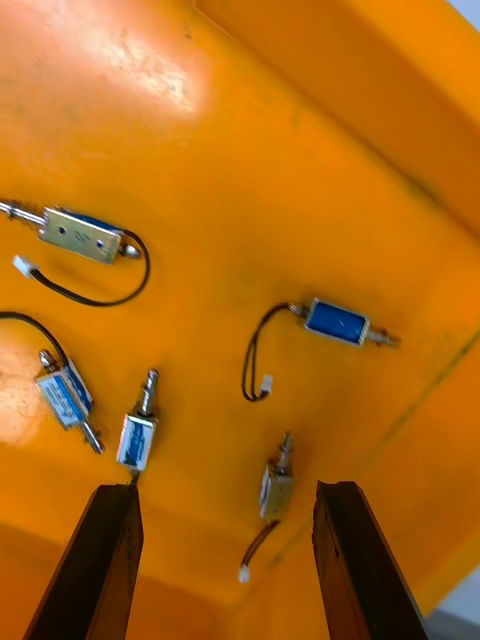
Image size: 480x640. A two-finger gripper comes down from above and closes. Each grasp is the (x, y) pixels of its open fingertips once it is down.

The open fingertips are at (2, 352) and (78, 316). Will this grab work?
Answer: No

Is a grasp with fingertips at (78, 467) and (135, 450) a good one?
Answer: No

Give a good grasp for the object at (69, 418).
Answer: [[37, 406], [108, 385]]

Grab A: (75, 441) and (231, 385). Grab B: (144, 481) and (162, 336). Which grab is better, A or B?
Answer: B

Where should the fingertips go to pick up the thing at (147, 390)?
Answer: [[105, 412], [175, 430]]

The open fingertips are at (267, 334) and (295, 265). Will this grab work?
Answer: No

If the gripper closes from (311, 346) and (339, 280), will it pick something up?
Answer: Yes

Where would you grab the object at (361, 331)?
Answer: [[308, 348], [341, 278]]

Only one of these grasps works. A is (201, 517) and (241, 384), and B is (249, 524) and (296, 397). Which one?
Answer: B

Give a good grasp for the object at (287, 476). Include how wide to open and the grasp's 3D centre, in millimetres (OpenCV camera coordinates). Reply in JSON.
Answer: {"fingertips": [[245, 461], [309, 470]], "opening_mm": 37, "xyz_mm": [26, 86, 216]}

